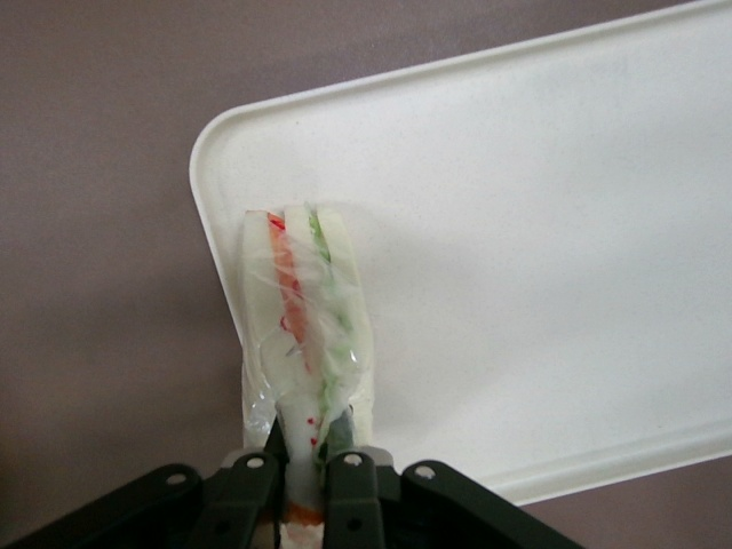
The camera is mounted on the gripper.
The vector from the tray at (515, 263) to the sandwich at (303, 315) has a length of 5.7 inches.
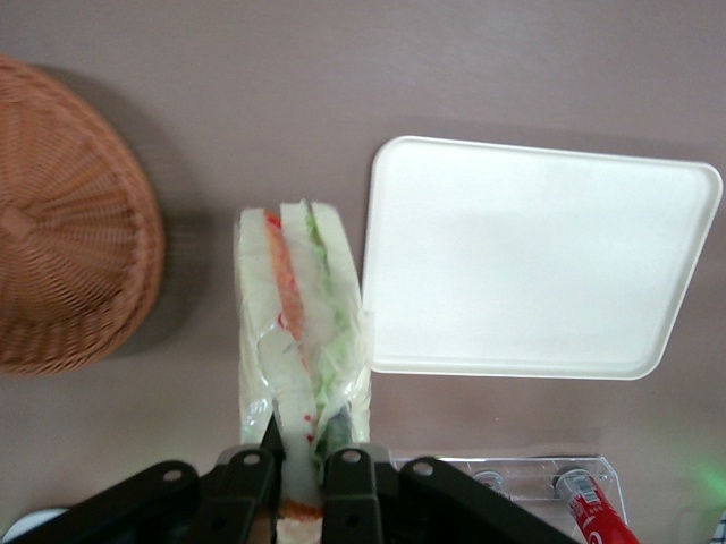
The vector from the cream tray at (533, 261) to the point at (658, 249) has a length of 5.8 inches.
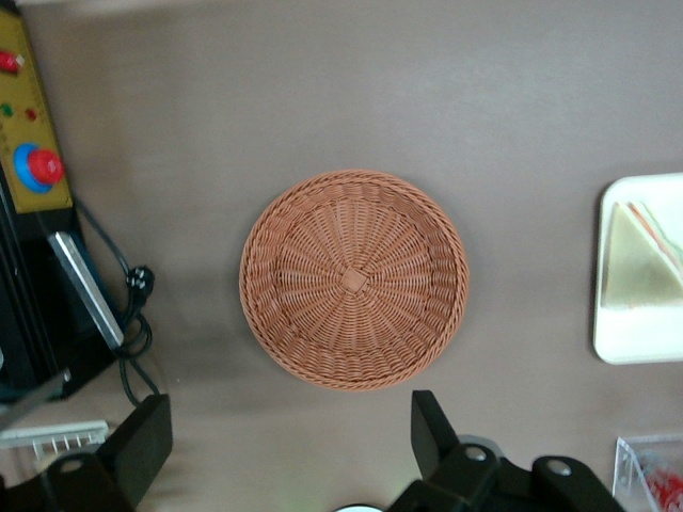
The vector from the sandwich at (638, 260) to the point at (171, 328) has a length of 26.5 inches.
